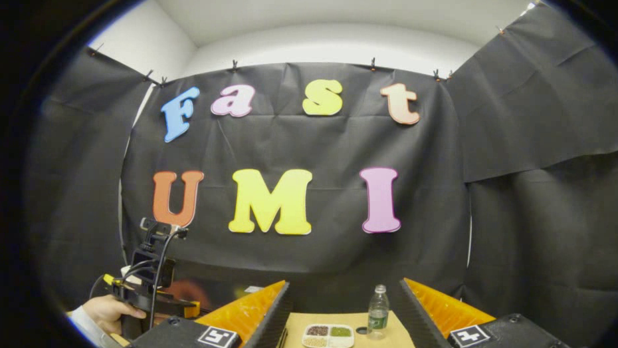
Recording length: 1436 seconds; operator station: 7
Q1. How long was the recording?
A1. 1436 seconds

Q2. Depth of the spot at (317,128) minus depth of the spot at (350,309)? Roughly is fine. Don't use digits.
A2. Twenty-seven centimetres.

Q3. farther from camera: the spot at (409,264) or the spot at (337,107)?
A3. The spot at (337,107).

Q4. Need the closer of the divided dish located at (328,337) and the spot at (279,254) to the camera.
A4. The divided dish located at (328,337).

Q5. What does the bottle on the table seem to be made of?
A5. It seems to be made of clear plastic.

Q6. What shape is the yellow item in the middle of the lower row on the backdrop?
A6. A capital letter M

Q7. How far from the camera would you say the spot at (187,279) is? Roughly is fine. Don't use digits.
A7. Seventy-three centimetres.

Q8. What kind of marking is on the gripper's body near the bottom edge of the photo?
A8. There are square black-and-white markers on it.

